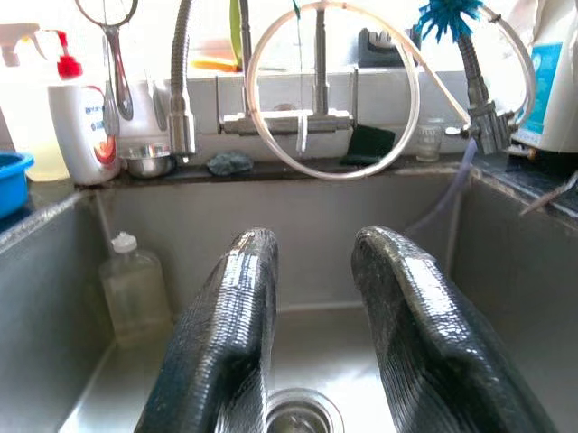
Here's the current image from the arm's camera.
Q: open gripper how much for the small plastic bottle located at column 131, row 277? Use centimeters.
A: Something like 7.5 cm.
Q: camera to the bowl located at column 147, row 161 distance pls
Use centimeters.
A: I'd say 48.9 cm.
